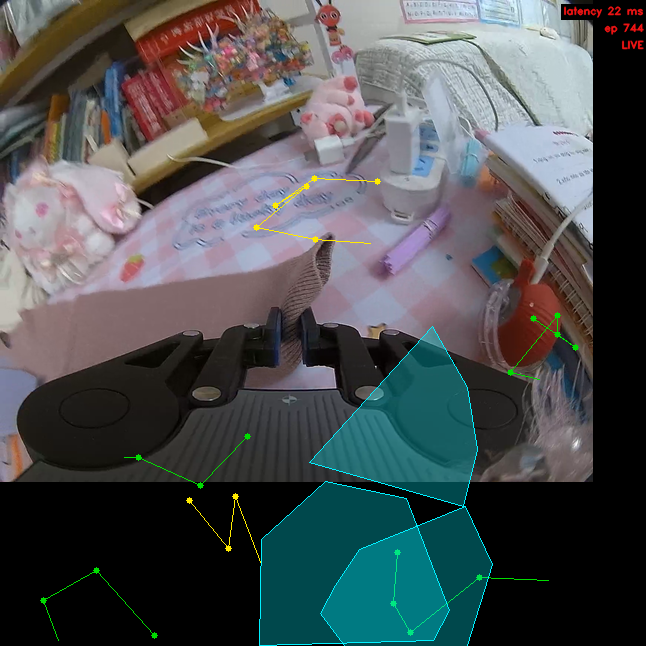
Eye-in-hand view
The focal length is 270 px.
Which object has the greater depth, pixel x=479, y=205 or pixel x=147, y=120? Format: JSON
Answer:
{"value": "pixel x=147, y=120"}
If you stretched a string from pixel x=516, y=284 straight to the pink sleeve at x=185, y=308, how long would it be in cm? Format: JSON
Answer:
{"value_cm": 23.1}
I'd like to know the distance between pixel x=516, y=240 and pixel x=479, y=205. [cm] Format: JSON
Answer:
{"value_cm": 6.8}
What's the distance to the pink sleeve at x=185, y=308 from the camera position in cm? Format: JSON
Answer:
{"value_cm": 21.4}
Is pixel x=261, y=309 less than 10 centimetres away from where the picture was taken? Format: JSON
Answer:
{"value": false}
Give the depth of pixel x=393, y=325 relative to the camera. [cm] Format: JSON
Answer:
{"value_cm": 15.7}
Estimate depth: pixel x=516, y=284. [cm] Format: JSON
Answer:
{"value_cm": 10.5}
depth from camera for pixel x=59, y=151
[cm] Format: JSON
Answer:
{"value_cm": 32.2}
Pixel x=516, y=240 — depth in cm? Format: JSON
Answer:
{"value_cm": 13.5}
